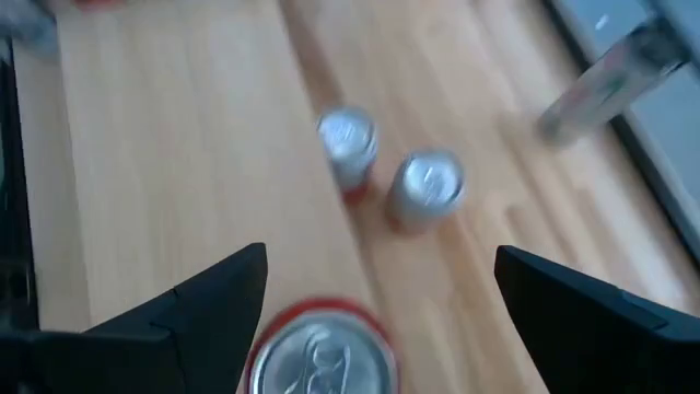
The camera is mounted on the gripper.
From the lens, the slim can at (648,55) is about 317mm away.
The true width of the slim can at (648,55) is 53mm.
